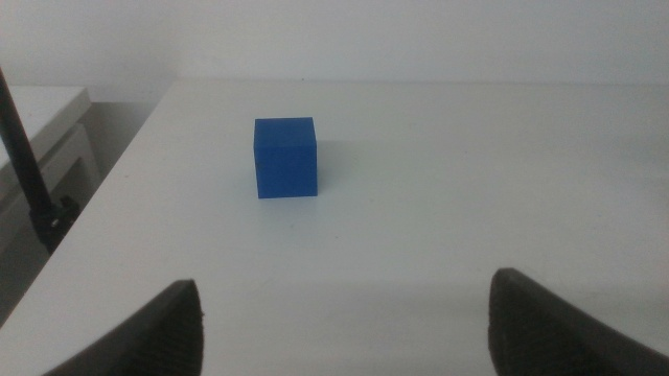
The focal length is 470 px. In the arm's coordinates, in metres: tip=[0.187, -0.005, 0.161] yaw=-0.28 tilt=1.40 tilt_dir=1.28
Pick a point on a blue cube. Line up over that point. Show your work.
Blue cube: at (284, 157)
Where the gripper would land: below the picture
Offset right in the picture ≈ -0.040 m
Offset up in the picture ≈ 0.251 m
Picture right, in the arm's axes = (cos(yaw), sin(yaw)) = (cos(-0.28), sin(-0.28)) = (0.961, -0.276)
Picture up, in the arm's axes = (-sin(yaw), cos(yaw)) = (0.276, 0.961)
Move = offset right × picture right + offset up × picture up = -0.040 × (0.961, -0.276) + 0.251 × (0.276, 0.961) = (0.031, 0.252) m
New position = tip + move = (0.187, -0.005) + (0.031, 0.252) = (0.218, 0.247) m
Length of the move = √(0.031² + 0.252²) = 0.254 m
Lined up already (within 0.02 m)? 0.254 ≥ 0.02, so no
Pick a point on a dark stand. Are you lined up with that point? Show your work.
Dark stand: at (31, 178)
Where the gripper would land: below the picture
Offset right in the picture ≈ -0.277 m
Offset up in the picture ≈ 0.299 m
Picture right, in the arm's axes = (cos(yaw), sin(yaw)) = (cos(-0.28), sin(-0.28)) = (0.961, -0.276)
Picture up, in the arm's axes = (-sin(yaw), cos(yaw)) = (0.276, 0.961)
Move = offset right × picture right + offset up × picture up = -0.277 × (0.961, -0.276) + 0.299 × (0.276, 0.961) = (-0.184, 0.364) m
New position = tip + move = (0.187, -0.005) + (-0.184, 0.364) = (0.003, 0.359) m
Length of the move = √((-0.184)² + 0.364²) = 0.408 m
Lined up (within 0.02 m)? 0.408 ≥ 0.02, so no
